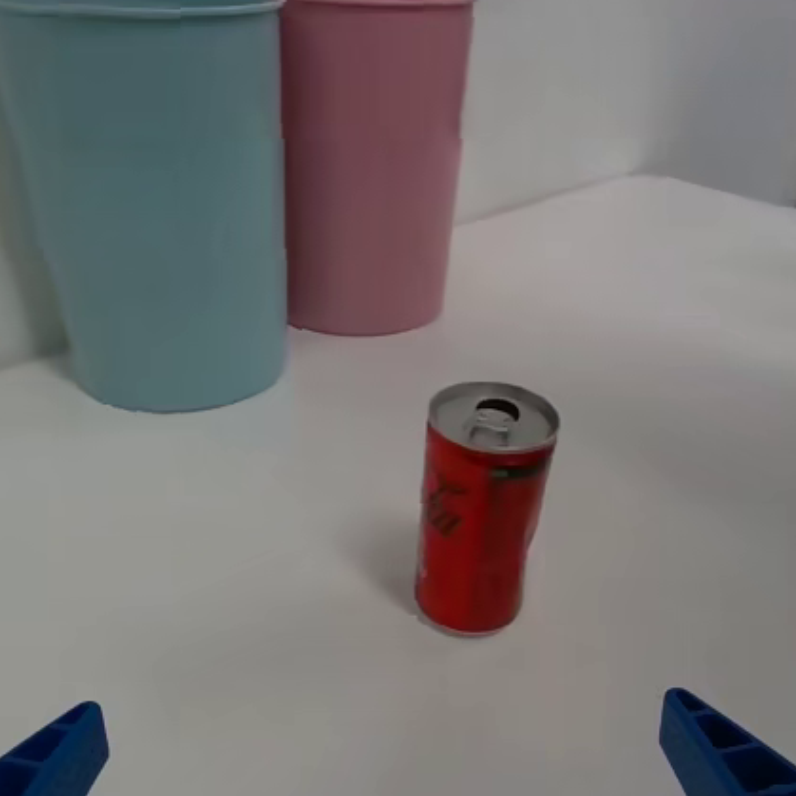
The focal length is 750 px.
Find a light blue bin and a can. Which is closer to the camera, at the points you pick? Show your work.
Light blue bin: pixel (145, 202), depth ~ 40.3 cm
Can: pixel (487, 510), depth ~ 29.2 cm
Depths: 29.2 < 40.3
Closer to the camera: can
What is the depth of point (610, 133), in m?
0.900
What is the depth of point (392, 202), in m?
0.523
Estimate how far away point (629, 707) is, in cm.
30.4
